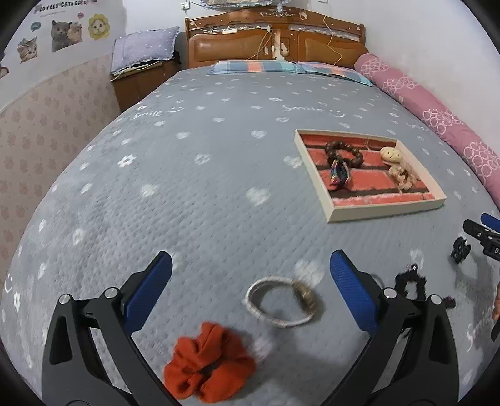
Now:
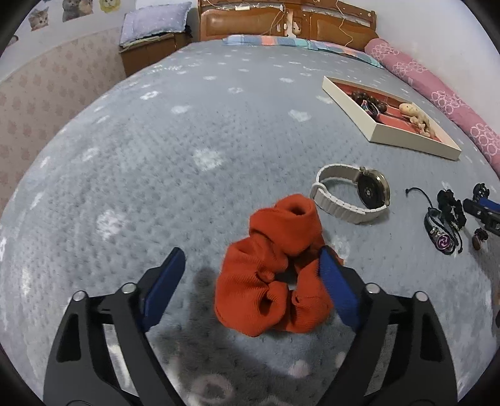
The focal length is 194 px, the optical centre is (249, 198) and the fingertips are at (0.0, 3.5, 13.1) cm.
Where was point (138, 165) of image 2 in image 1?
[115, 261]
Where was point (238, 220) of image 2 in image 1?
[186, 322]
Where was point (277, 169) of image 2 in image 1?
[221, 275]
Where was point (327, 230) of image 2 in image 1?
[253, 334]
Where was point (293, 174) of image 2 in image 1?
[235, 279]
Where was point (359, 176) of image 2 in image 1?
[292, 285]
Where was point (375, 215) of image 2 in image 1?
[297, 324]
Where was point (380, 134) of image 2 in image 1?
[340, 215]
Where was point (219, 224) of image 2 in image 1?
[172, 324]
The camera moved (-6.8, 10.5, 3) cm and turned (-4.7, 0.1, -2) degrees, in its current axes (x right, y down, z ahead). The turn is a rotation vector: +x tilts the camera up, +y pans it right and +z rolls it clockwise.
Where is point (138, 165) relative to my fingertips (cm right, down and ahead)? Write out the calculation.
Same point in image 1: (115, 261)
Lens distortion: too large to triangulate
Depth by eye ≈ 19.8 cm
Right of the camera ≈ -13.1 cm
Down from the camera ≈ -3.9 cm
Offset = (right, down, depth) - fingertips = (-13.1, -3.9, 19.8) - (0.0, 3.5, 13.1) = (-13.1, -7.4, 6.7) cm
Between the fingers? no
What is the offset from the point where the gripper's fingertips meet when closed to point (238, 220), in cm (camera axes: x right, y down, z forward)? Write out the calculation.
Same point in image 1: (186, 322)
Lens distortion: too large to triangulate
Depth by eye ≈ 15.9 cm
Right of the camera = (x - centre x) · depth / focal length = (238 - 249) · 15.9 / 194 = -0.9 cm
Down from the camera = (y - centre y) · depth / focal length = (220 - 198) · 15.9 / 194 = 1.8 cm
Offset = (right, down, depth) - fingertips = (-0.9, 1.8, 15.9) - (0.0, 3.5, 13.1) = (-0.9, -1.7, 2.8) cm
Between the fingers? no
